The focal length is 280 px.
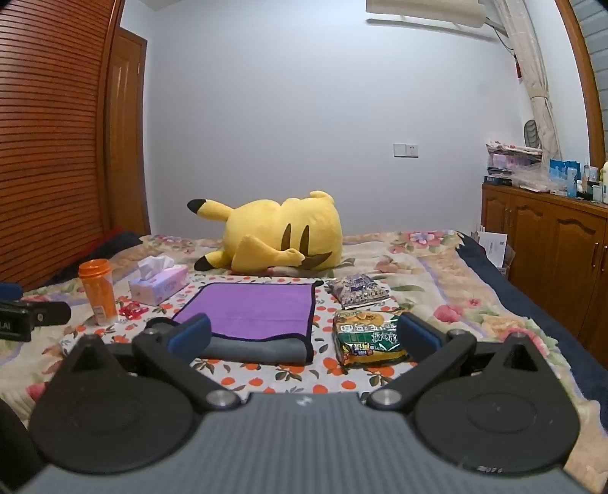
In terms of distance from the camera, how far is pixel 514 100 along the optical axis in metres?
1.474

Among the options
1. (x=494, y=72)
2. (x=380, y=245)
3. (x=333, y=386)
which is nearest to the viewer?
(x=333, y=386)

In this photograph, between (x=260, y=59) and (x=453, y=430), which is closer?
(x=453, y=430)

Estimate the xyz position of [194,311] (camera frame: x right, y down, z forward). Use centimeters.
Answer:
(-24.4, 13.3, 57.9)

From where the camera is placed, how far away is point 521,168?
1.301 meters

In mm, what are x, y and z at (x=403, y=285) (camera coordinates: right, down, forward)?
(266, 96, 728)

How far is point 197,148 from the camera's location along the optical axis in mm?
1898

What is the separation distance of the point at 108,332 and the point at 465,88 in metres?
2.326

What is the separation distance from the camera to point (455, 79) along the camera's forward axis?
1535 mm

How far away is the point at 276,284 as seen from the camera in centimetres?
75.0

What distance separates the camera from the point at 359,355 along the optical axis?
397 mm

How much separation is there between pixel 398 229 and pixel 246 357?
167.7cm

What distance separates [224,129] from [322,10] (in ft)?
3.884

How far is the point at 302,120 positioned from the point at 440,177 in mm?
1032

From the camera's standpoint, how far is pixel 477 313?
1.828 ft

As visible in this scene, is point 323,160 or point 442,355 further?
point 323,160

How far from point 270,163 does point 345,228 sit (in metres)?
0.689

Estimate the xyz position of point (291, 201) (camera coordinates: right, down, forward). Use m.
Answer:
(-0.045, -0.164, 0.923)

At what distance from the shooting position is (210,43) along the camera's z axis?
1.653m

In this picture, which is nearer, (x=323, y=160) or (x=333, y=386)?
(x=333, y=386)

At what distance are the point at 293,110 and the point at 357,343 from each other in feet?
5.737

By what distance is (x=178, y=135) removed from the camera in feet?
6.186

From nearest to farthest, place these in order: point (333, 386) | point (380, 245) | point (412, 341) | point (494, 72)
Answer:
point (412, 341) < point (333, 386) < point (380, 245) < point (494, 72)
